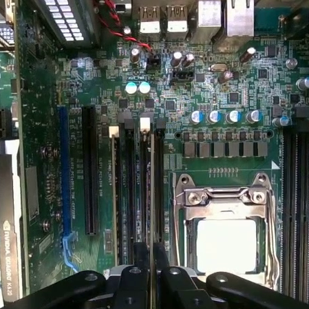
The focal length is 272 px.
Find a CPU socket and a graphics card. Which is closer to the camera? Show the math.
CPU socket: at (224, 241), depth ≈ 19.2 cm
Graphics card: at (7, 214), depth ≈ 12.8 cm
Compare the depths: 12.8 < 19.2
Closer: graphics card
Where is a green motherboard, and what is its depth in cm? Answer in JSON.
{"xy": [45, 172], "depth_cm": 15.5}
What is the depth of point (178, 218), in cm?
19.5
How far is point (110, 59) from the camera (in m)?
0.193
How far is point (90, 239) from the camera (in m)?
0.199
